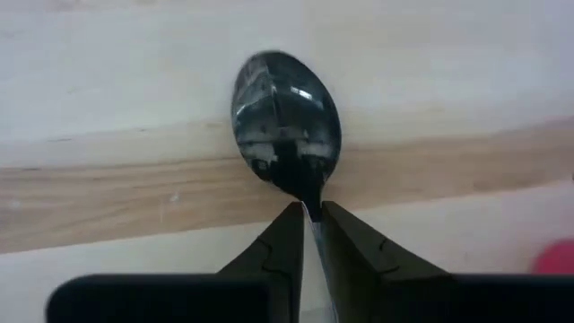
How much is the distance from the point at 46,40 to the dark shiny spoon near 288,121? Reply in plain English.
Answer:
The actual distance between the point at 46,40 and the dark shiny spoon near 288,121 is close to 92 millimetres.
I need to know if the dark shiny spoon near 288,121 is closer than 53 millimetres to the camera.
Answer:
No.
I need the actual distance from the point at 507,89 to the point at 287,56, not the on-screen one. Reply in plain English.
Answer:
The vector from the point at 507,89 to the point at 287,56 has a length of 95 millimetres.
